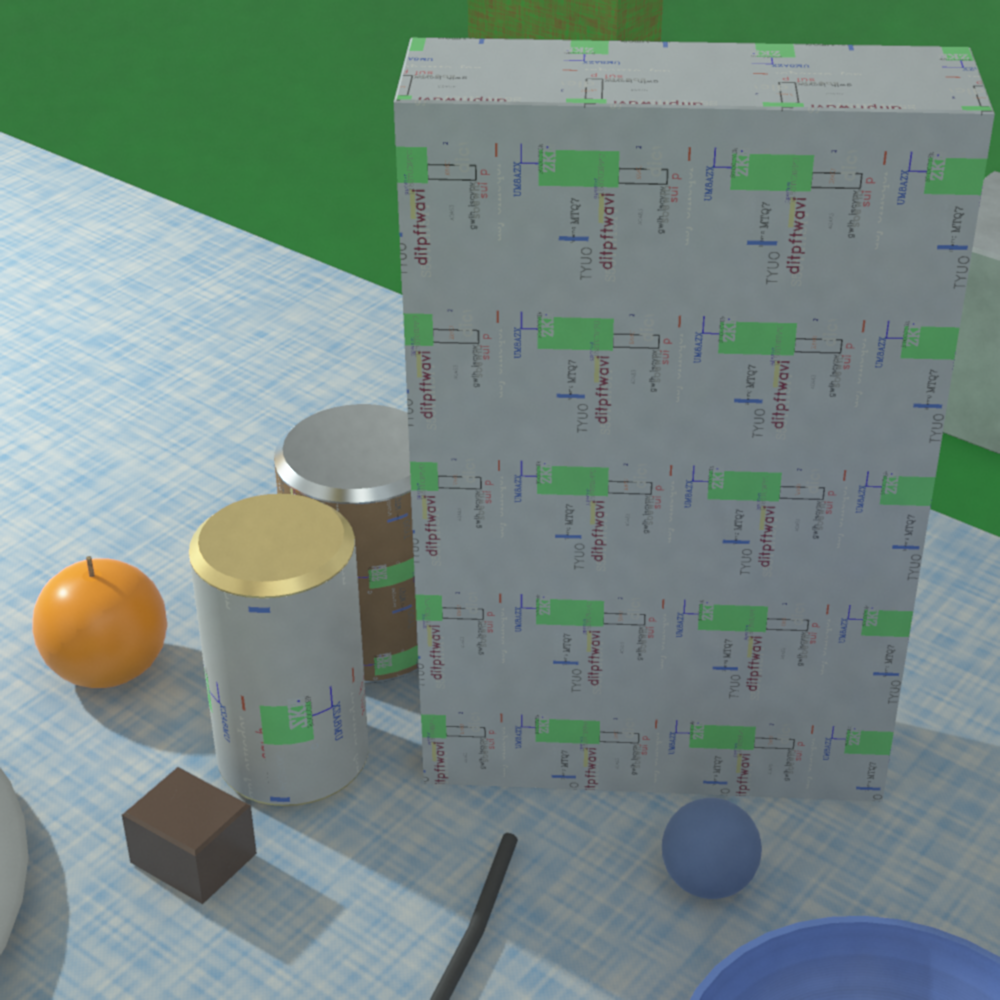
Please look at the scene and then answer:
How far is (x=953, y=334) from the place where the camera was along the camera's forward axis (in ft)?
2.11

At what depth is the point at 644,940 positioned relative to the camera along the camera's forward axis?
0.72 m

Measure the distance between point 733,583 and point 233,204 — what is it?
1.97 m

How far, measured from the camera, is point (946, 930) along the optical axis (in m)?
0.72

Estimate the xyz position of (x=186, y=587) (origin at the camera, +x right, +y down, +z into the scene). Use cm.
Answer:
(-15.4, 4.3, 90.2)

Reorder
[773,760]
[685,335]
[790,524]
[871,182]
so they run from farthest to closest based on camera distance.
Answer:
[773,760]
[790,524]
[685,335]
[871,182]

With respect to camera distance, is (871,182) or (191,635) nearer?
(871,182)

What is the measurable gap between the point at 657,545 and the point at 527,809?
0.14m

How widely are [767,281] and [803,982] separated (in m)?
0.26

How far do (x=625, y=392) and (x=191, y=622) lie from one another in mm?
304

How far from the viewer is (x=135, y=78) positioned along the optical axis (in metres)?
2.94

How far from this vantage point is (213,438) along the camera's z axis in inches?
39.62

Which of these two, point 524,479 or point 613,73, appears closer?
point 613,73

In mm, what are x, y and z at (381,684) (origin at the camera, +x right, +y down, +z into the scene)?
(-54, 85, 843)

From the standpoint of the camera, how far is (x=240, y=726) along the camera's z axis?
754 millimetres

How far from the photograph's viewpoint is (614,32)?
228.9 centimetres

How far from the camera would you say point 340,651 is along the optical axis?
74.3cm
